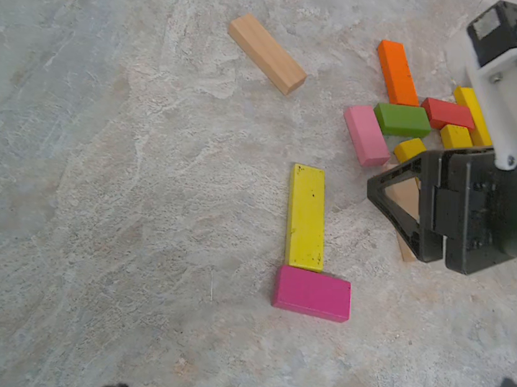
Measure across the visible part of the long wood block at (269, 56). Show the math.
Physical span: about 8.8 cm
Opposite edges: (236, 19), (297, 87)
Span in the image = sqrt((297 - 236)^2 + (87 - 19)^2) = 91 px
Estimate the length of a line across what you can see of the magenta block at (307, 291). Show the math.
Physical span: about 5.9 cm
Opposite edges: (276, 285), (350, 301)
Span in the image = sqrt((350 - 276)^2 + (301 - 285)^2) = 76 px
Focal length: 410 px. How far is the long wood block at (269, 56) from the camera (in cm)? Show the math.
Distance from the camera = focal length * physical span / span in the image = 410 * 8.8 / 91 = 39.6 cm
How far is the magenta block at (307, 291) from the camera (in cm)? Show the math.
Distance from the camera = focal length * physical span / span in the image = 410 * 5.9 / 76 = 31.8 cm
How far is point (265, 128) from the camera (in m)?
0.377
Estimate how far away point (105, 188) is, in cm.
30.3
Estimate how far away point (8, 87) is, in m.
0.311
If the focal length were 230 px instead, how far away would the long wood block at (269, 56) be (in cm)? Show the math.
Distance from the camera = focal length * physical span / span in the image = 230 * 8.8 / 91 = 22.2 cm
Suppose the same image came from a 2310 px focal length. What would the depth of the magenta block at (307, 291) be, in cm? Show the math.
Distance from the camera = focal length * physical span / span in the image = 2310 * 5.9 / 76 = 179.3 cm
